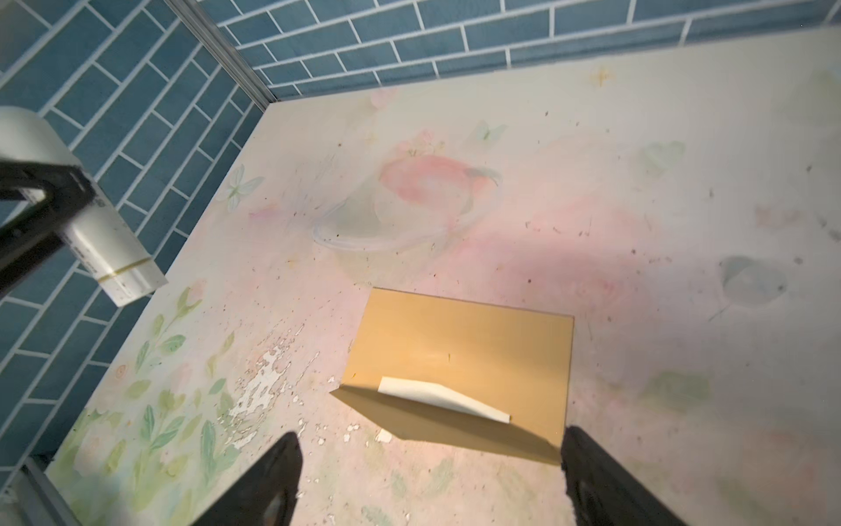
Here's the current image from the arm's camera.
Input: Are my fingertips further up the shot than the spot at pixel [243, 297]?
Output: No.
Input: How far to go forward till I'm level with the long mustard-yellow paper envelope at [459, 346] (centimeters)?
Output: About 17.2cm.
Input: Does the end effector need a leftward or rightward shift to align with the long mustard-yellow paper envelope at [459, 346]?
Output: Right.
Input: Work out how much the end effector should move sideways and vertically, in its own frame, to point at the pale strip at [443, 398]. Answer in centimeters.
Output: 1.8cm right / 13.5cm down.
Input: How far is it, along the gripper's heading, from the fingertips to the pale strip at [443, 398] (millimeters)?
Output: About 139mm.
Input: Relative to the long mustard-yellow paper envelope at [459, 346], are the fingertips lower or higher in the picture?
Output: Lower.
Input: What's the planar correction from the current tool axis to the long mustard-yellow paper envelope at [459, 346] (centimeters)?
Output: 3.5cm right / 10.4cm down.
